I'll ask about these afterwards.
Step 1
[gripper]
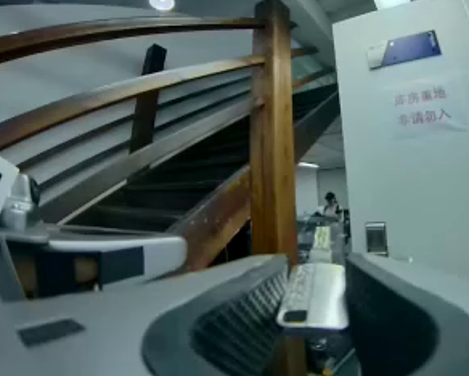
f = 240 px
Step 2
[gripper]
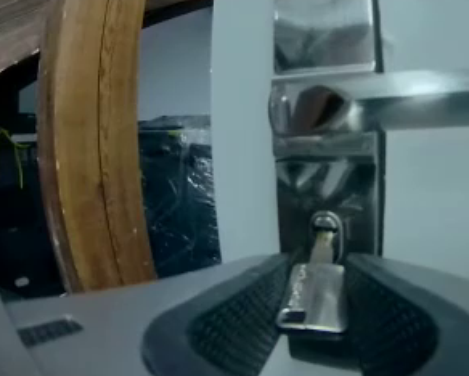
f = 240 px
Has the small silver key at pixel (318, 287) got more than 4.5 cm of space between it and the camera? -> Yes.
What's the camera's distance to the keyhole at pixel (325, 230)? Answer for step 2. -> It's about 14.6 cm away.
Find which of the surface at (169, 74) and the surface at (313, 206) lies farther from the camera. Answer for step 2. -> The surface at (169, 74) is further away.
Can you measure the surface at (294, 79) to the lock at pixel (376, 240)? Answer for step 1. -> Looks like 99.1 cm.
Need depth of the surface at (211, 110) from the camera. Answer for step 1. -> Close to 261.5 cm.
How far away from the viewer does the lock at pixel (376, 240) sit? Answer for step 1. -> Roughly 73.5 cm.
